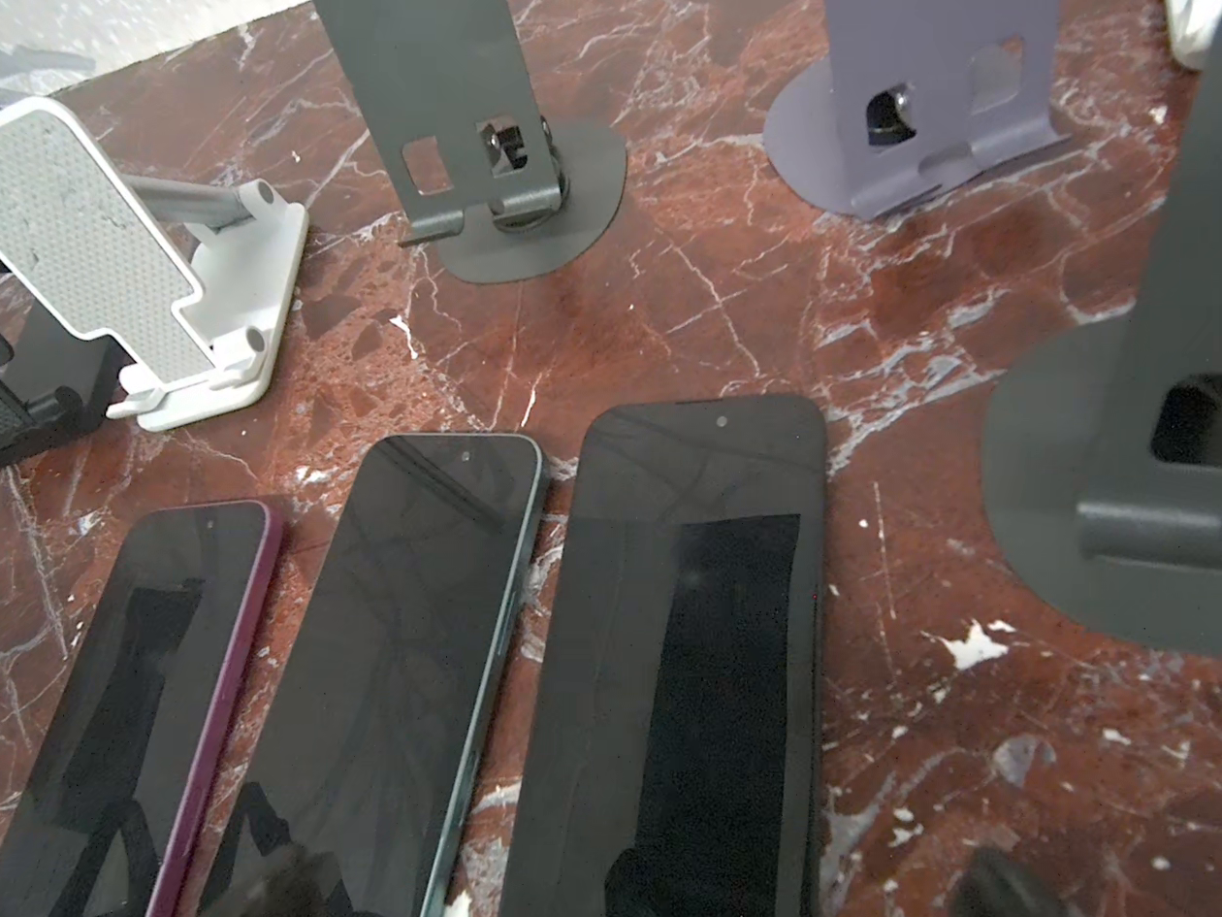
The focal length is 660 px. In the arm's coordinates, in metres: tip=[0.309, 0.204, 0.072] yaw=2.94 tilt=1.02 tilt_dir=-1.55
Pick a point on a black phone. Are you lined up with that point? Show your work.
Black phone: at (657, 904)
Spot straight below the gripper: (712, 885)
Error right in the image ~ -0.013 m
Error up in the image ~ -0.004 m
Image right, in the arm's axes = (cos(yaw), sin(yaw)) = (cos(2.94), sin(2.94)) = (-0.980, 0.200)
Image up, in the arm's axes = (-sin(yaw), cos(yaw)) = (-0.200, -0.980)
Move = error right * image right + error up * image up = -0.013 * (-0.980, 0.200) + (-0.004) * (-0.200, -0.980) = (0.014, 0.001) m
Goal = tip + move = (0.309, 0.204) + (0.014, 0.001) = (0.323, 0.205) m
Length of the move = sqrt(0.014**2 + 0.001**2) = 0.014 m
Lined up (within 0.02 m)? 0.014 < 0.02, so yes
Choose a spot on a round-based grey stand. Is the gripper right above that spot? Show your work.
Round-based grey stand: at (489, 253)
Spot straight below the gripper: (712, 885)
Error right in the image ~ -0.077 m
Error up in the image ~ 0.210 m
Image right, in the arm's axes = (cos(yaw), sin(yaw)) = (cos(2.94), sin(2.94)) = (-0.980, 0.200)
Image up, in the arm's axes = (-sin(yaw), cos(yaw)) = (-0.200, -0.980)
Move = error right * image right + error up * image up = -0.077 * (-0.980, 0.200) + 0.210 * (-0.200, -0.980) = (0.033, -0.221) m
Goal = tip + move = (0.309, 0.204) + (0.033, -0.221) = (0.342, -0.017) m
Length of the move = sqrt(0.033**2 + (-0.221)**2) = 0.223 m
Lined up (within 0.02 m)? 0.223 >= 0.02, so no
